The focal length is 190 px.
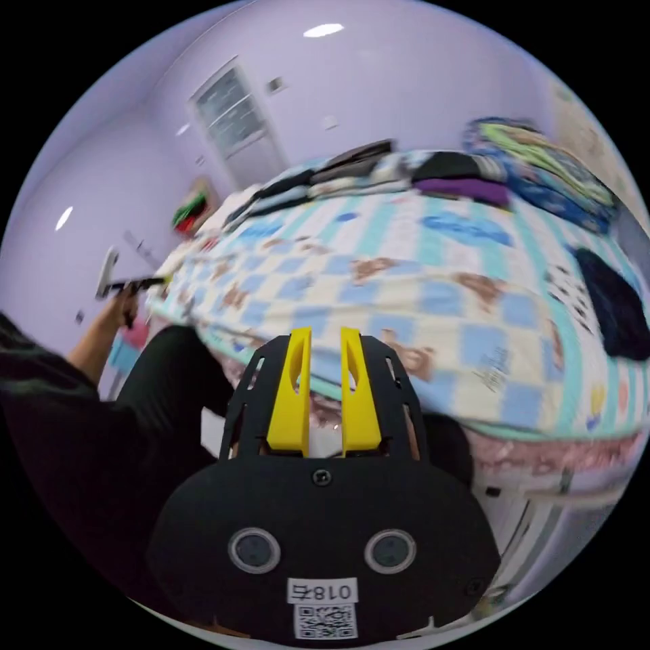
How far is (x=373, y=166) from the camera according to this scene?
1.904ft

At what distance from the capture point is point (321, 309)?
1.221 feet

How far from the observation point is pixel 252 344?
1.350 ft

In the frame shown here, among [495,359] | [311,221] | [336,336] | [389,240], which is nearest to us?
[495,359]

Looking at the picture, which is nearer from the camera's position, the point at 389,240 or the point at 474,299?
the point at 474,299

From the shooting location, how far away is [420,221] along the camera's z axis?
471 millimetres

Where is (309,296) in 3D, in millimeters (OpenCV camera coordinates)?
(-35, -77, 402)

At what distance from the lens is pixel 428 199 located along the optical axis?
1.743 feet

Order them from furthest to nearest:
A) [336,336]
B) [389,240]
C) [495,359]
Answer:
[389,240] → [336,336] → [495,359]

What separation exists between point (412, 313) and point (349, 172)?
69.3 centimetres

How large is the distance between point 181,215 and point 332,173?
2.513 metres

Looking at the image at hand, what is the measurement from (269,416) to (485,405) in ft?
0.908

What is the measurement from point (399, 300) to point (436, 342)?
3.85 inches

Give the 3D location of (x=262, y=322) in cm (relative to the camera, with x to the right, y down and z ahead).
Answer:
(-14.0, -2.2, 40.6)

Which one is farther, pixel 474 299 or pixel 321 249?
pixel 321 249

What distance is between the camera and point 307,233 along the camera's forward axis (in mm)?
605

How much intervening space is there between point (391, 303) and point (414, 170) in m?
0.659

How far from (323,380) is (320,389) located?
0.017 meters

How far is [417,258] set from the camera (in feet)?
1.282

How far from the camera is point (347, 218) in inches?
23.23

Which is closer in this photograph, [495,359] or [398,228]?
[495,359]

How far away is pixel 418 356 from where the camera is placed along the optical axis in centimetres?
26.5

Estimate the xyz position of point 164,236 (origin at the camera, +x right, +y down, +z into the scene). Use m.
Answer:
(-2.283, -1.349, 1.925)
